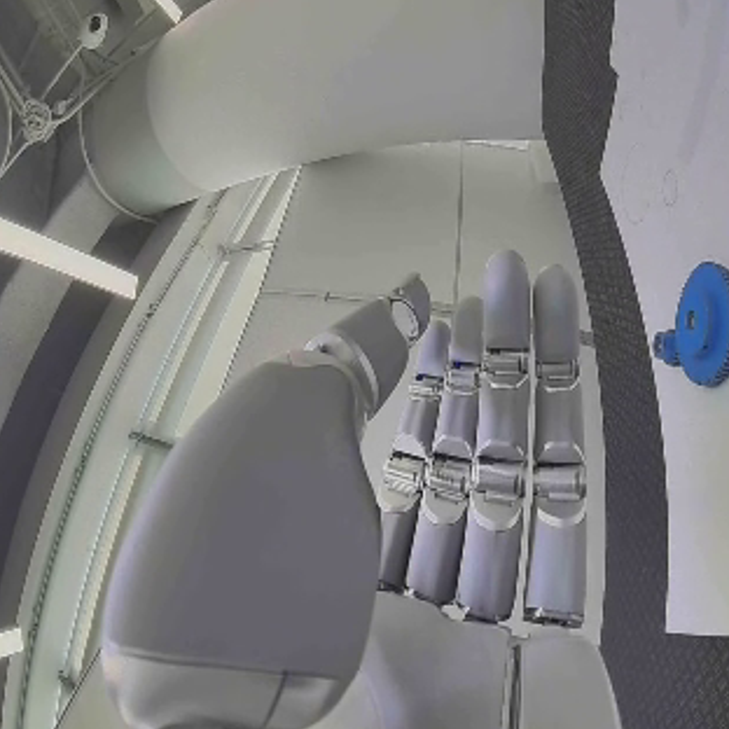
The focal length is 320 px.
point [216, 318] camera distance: 177 centimeters.
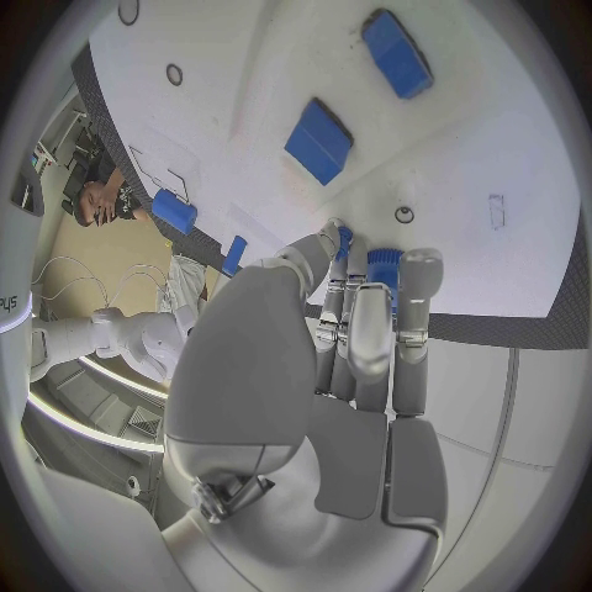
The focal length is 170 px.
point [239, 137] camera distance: 8 centimeters.
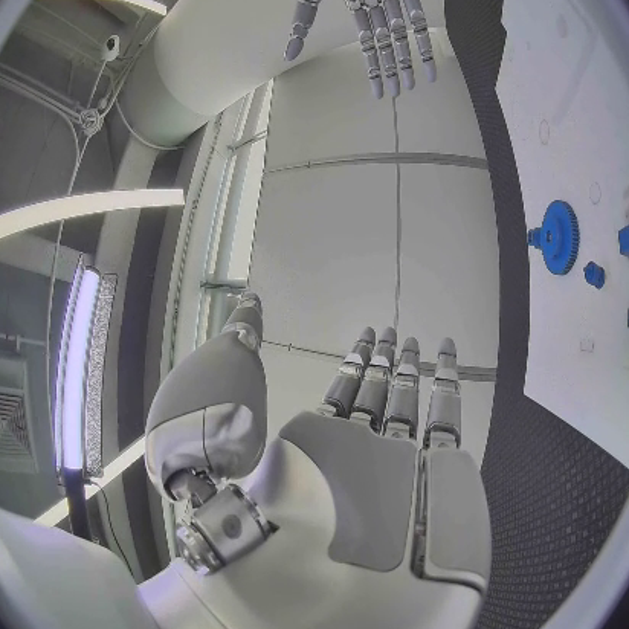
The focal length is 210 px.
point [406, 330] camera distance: 91 centimeters.
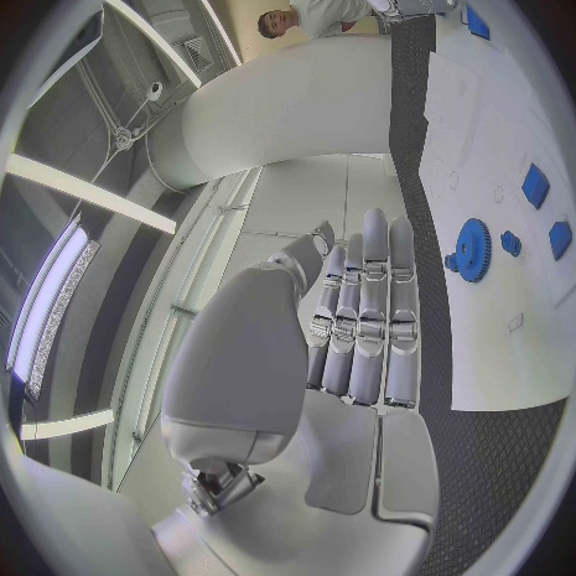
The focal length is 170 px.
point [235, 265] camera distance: 127 centimeters.
